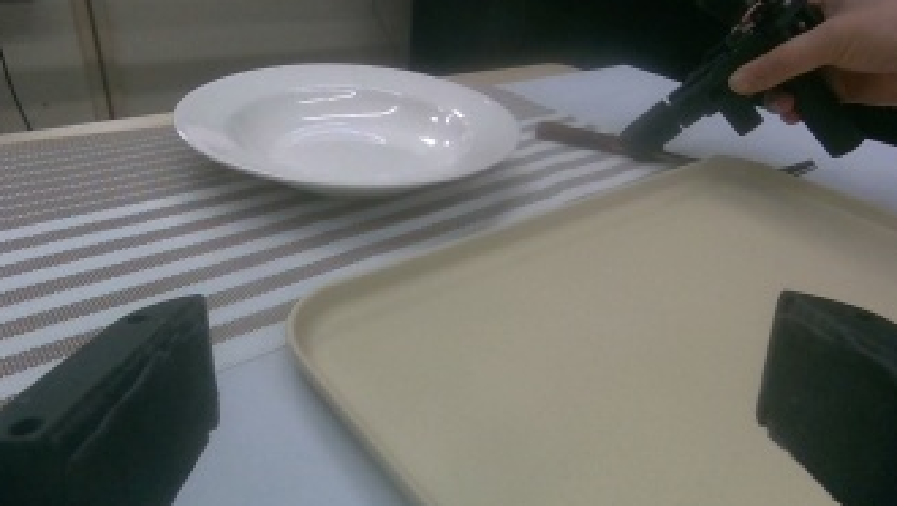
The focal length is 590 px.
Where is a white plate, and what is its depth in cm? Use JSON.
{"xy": [335, 129], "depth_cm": 42.3}
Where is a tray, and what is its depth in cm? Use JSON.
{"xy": [534, 363], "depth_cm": 24.1}
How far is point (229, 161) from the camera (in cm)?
30.4
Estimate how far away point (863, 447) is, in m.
0.07
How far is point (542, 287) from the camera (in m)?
0.29
